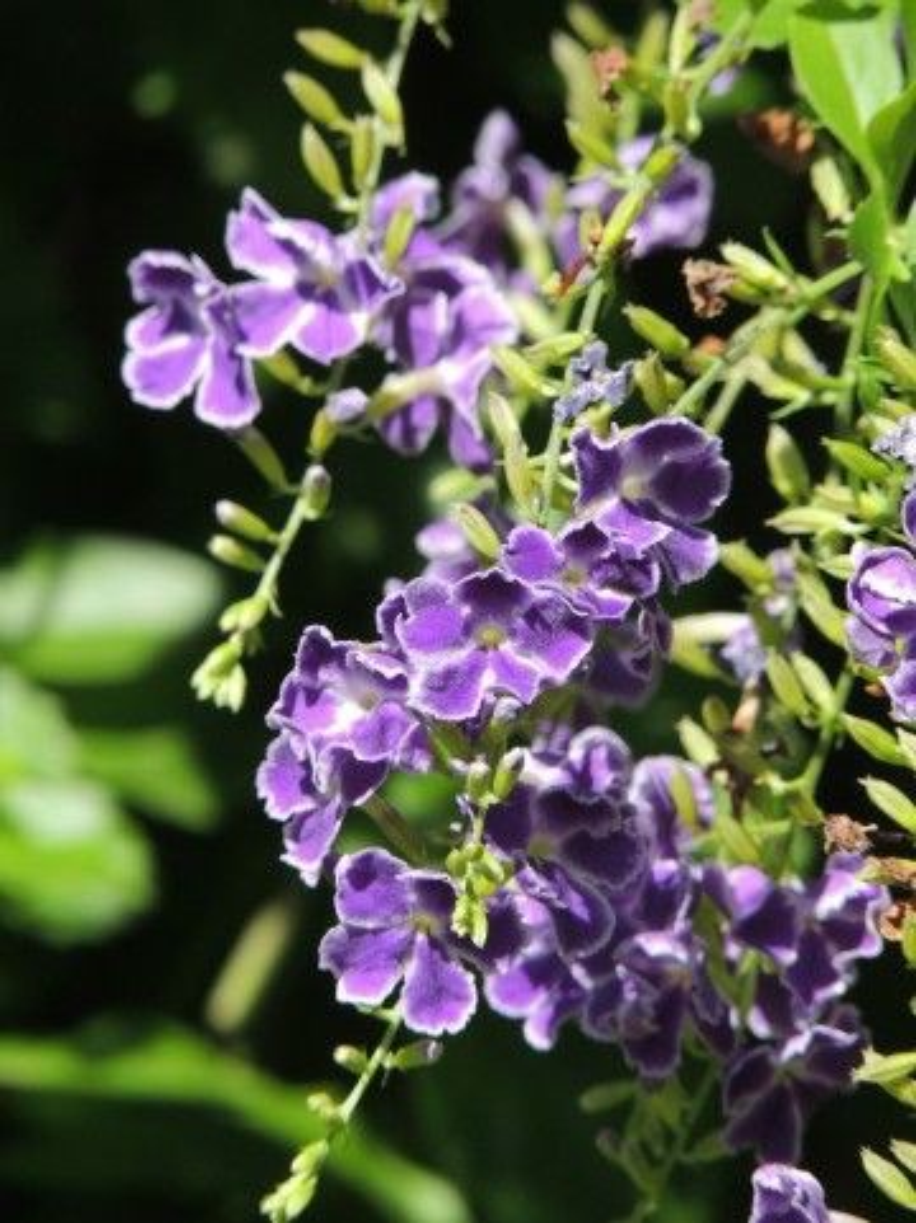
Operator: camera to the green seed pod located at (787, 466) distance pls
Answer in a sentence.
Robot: Its depth is about 34.6 centimetres.
